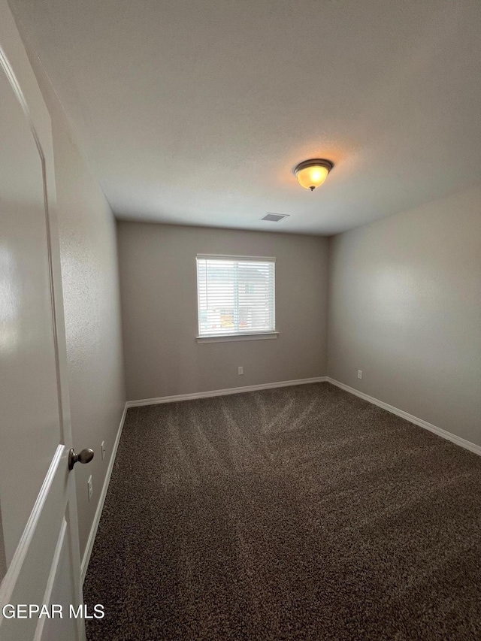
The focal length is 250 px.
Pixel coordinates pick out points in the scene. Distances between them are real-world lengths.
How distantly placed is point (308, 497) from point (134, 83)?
2.67 m

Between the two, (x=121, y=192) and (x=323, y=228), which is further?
(x=323, y=228)

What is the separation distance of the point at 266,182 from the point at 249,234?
1506 millimetres

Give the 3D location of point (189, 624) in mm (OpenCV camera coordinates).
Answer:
(-223, 1335, 1116)

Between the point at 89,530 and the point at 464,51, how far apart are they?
2981 mm

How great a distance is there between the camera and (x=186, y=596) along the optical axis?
4.00ft

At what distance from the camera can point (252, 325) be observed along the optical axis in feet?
12.8

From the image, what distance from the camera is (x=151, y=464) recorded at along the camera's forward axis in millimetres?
2201

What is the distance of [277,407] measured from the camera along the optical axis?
3301 mm

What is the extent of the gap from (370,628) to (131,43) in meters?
2.67

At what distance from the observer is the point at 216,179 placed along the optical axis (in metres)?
2.17

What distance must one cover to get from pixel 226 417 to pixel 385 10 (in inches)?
125

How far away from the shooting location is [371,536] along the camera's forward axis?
1525 mm

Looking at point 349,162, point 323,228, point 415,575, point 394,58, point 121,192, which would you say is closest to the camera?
point 394,58

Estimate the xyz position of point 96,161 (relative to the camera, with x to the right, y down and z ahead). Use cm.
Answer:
(-105, -116, 184)

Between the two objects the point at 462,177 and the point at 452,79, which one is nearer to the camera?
the point at 452,79

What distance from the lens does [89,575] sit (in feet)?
4.27

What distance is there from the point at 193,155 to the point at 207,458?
2446 mm

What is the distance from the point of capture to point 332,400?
3.50 m

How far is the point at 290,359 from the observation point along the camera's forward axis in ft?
13.4

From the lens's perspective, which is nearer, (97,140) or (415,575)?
(415,575)

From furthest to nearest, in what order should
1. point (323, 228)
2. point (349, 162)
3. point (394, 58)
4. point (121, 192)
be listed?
point (323, 228) → point (121, 192) → point (349, 162) → point (394, 58)

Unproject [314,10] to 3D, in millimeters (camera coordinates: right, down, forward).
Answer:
(269, -1126, 921)
